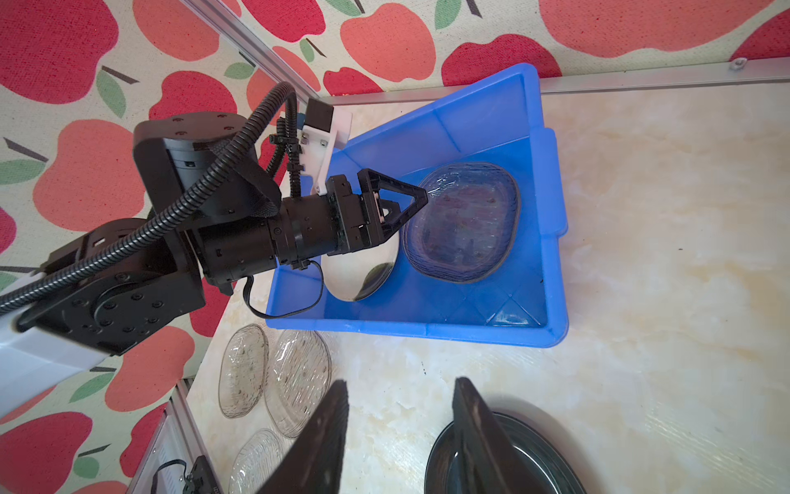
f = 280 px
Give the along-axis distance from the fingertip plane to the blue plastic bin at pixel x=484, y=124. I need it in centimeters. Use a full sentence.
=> Along where the gripper points, the separation between its tips and the blue plastic bin at pixel x=484, y=124 is 28.9 cm.
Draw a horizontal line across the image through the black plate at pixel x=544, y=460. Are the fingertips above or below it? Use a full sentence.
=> The fingertips appear above the black plate at pixel x=544, y=460 in the image.
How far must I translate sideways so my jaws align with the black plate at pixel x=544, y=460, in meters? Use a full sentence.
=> The lateral shift required before the jaws line up with the black plate at pixel x=544, y=460 is 0.126 m right.
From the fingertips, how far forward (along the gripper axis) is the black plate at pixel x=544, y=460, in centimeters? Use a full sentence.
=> Projected onto the approach axis, the distance from the fingertips to the black plate at pixel x=544, y=460 comes to 6.8 cm.
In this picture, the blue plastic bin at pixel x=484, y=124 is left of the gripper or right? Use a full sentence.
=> With the gripper as reference, the blue plastic bin at pixel x=484, y=124 sits to the right.
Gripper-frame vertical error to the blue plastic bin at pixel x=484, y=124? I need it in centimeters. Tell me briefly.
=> It's 5.1 cm up in the gripper's frame.
